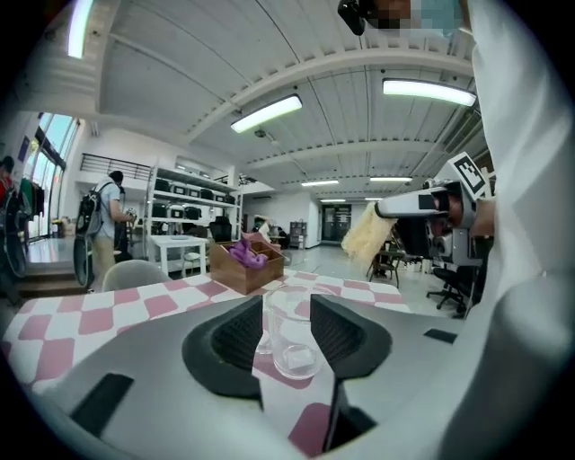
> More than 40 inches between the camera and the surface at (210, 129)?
Yes
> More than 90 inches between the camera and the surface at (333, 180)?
Yes
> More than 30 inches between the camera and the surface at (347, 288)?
No
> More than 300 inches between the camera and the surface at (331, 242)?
No
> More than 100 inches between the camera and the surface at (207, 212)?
Yes
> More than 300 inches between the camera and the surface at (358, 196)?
No
